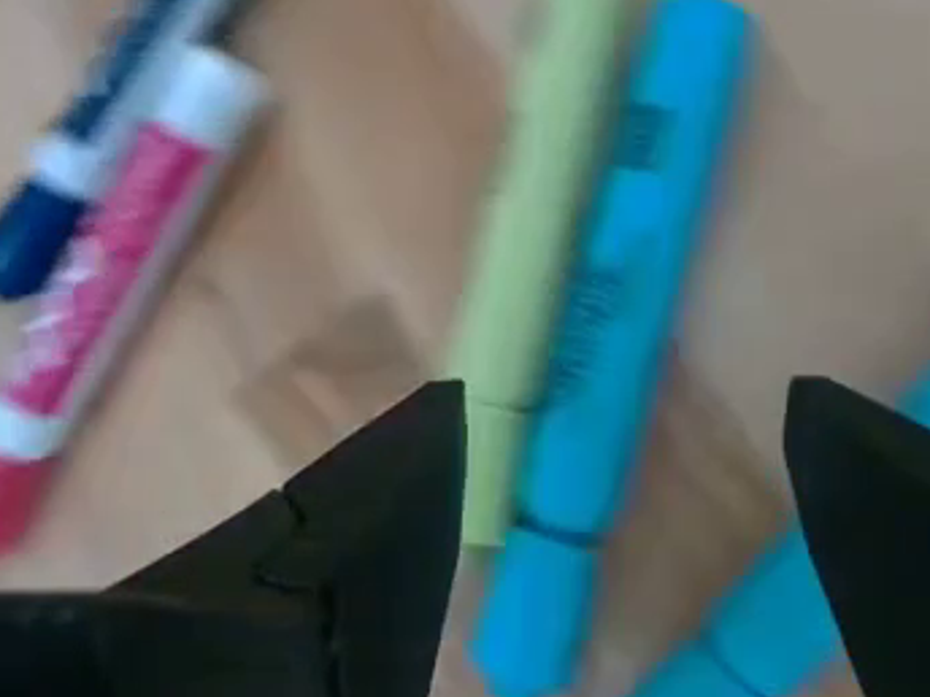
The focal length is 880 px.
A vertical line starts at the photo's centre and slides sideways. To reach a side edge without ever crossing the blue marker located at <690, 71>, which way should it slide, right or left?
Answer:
left
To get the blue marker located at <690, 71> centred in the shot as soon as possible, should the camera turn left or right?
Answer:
right
